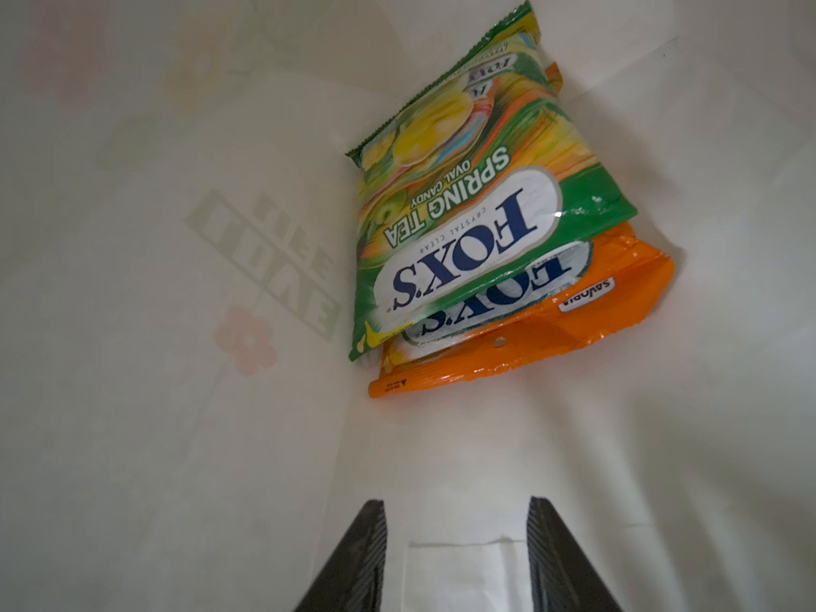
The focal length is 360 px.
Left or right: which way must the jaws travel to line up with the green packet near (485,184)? right
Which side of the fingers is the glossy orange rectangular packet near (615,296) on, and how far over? 0.064 metres right
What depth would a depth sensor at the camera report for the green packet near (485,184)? 0.162 metres
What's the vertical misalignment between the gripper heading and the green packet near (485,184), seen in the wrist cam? 0.063 metres up
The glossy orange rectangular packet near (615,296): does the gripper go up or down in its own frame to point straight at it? up
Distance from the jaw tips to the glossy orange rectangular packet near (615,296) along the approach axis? 0.067 metres
